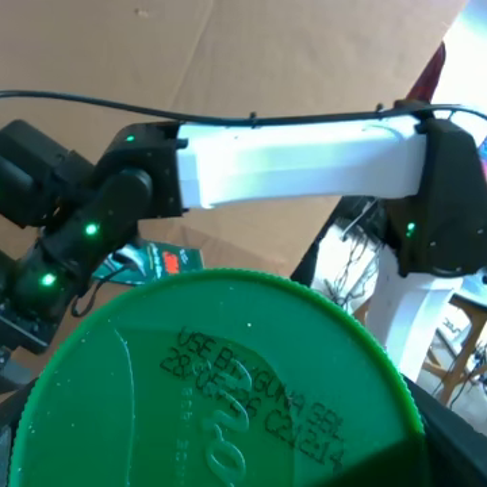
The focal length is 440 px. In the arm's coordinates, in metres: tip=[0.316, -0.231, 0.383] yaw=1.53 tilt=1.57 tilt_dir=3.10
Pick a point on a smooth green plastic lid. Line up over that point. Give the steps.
Smooth green plastic lid: at (214, 392)
Going straight down, the gripper lands at: (212, 399)
Gap right in the picture ≈ -0.003 m
Gap up in the picture ≈ -0.015 m
Picture right, in the arm's axes = (cos(yaw), sin(yaw)) = (cos(1.53), sin(1.53)) = (0.041, 0.999)
Picture up, in the arm's axes = (-sin(yaw), cos(yaw)) = (-0.999, 0.041)
Move = gap right × picture right + gap up × picture up = -0.003 × (0.041, 0.999) + (-0.015) × (-0.999, 0.041) = (0.015, -0.004) m
New position = tip + move = (0.316, -0.231) + (0.015, -0.004) = (0.331, -0.235) m
Length of the move = √(0.015² + (-0.004)²) = 0.016 m
Lined up already (within 0.02 m)? 0.016 < 0.02, so yes
